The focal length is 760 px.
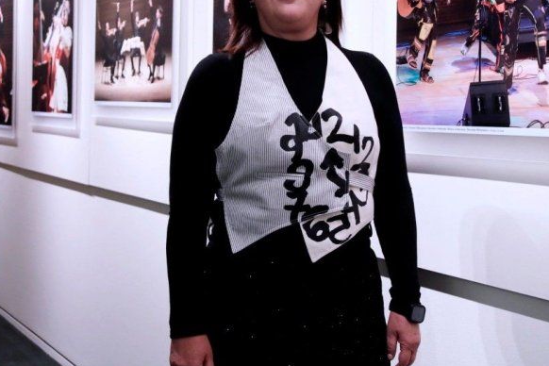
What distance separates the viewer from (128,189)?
11.7 ft

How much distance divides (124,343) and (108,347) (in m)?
0.23

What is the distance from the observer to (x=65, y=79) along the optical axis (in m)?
4.16

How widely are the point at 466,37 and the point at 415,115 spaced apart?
26 cm

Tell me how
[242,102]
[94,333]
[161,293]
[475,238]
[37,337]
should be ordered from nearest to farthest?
1. [242,102]
2. [475,238]
3. [161,293]
4. [94,333]
5. [37,337]

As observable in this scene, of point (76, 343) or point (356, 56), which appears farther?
point (76, 343)

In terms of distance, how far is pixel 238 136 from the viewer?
1.62 m

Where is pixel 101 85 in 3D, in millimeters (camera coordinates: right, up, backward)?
(-845, 478, -3733)

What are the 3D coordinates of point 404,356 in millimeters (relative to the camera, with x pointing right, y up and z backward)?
(302, -402, -1770)

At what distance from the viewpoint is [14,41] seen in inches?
199

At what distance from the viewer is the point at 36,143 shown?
469 centimetres

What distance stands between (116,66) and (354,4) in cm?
164

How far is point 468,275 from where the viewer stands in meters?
1.95

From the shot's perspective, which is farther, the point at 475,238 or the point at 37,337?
the point at 37,337

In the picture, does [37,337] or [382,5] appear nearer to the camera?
[382,5]

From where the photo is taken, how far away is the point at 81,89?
4.03 meters

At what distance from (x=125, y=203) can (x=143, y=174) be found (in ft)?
1.14

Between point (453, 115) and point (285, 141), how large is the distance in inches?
20.8

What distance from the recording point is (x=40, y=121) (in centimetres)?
458

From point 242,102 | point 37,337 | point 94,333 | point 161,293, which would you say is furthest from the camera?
point 37,337

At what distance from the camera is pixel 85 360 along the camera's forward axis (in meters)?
4.27

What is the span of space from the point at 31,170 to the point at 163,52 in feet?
6.60

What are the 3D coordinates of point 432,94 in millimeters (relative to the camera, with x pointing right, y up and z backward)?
(410, 229, -1949)
